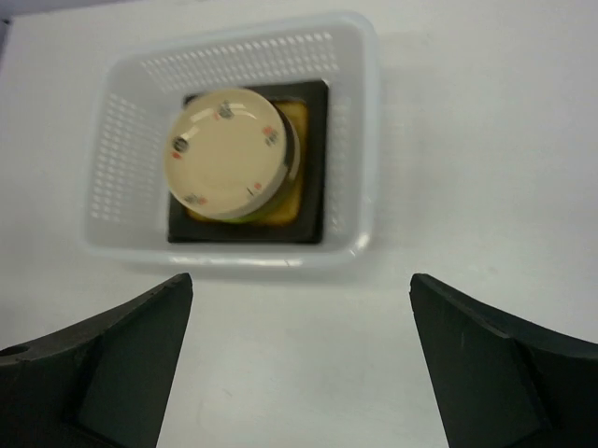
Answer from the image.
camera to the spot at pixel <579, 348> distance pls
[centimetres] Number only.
7.0

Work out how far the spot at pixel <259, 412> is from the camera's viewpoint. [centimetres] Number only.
42.6

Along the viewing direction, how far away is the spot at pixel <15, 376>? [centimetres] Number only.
5.9

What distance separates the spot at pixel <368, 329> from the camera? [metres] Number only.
0.410

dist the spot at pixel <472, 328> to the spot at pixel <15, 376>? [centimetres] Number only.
9.7

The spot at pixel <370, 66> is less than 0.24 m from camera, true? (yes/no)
no

